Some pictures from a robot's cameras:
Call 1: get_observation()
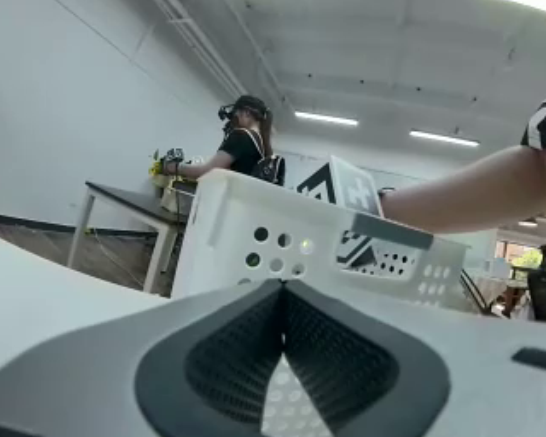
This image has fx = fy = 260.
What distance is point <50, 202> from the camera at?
Around 2.26 m.
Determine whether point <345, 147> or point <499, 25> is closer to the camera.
Point <499, 25>.
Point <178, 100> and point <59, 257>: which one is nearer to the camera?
Point <59, 257>.
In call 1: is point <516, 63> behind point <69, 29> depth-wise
Yes.
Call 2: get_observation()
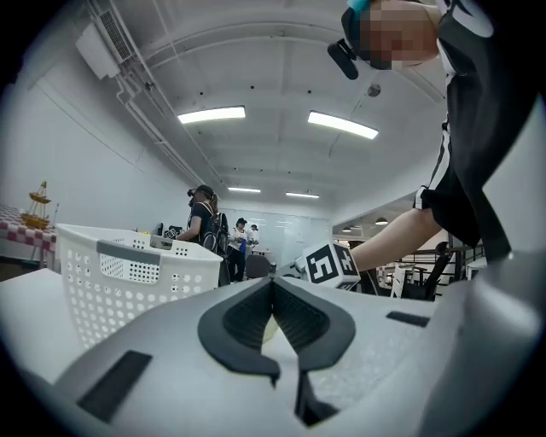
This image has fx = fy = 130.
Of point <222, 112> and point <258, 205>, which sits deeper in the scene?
Point <258, 205>.
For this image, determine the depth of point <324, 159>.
Around 3.65 m.
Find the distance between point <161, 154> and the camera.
Around 2.46 m.
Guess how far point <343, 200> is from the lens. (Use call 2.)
Around 4.78 m.
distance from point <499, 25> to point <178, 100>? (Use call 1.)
Around 4.42 m.
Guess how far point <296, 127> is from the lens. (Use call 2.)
Around 2.66 m.
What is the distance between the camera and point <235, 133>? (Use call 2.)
Around 2.95 m.
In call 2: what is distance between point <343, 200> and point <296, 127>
Around 3.44 m.
